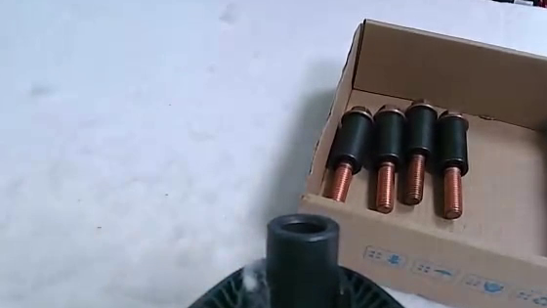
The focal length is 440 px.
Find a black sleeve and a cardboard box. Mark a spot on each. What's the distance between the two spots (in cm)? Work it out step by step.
Black sleeve: at (302, 251), depth ≈ 11.5 cm
Cardboard box: at (459, 277), depth ≈ 18.6 cm
Gap across the image ≈ 6.5 cm
Depth gap = 18.6 − 11.5 = 7.1 cm
Distance = √(gap across the image² + depth gap²) = √(6.5² + 7.1²) = 9.6 cm
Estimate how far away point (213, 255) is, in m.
0.21
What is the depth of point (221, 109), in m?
0.27
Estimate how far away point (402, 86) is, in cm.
27.3
